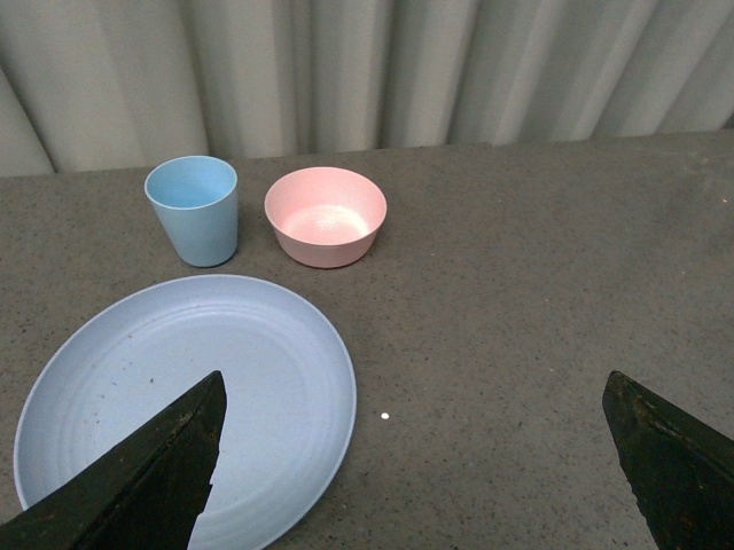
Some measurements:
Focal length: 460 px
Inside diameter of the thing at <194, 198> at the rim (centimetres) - 7.4 cm
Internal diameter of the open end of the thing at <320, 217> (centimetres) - 11.7 cm
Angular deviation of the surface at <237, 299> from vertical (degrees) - 46°
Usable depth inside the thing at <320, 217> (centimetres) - 4.4 cm
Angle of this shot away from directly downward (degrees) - 44°
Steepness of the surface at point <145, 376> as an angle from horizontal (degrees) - 3°
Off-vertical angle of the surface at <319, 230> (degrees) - 85°
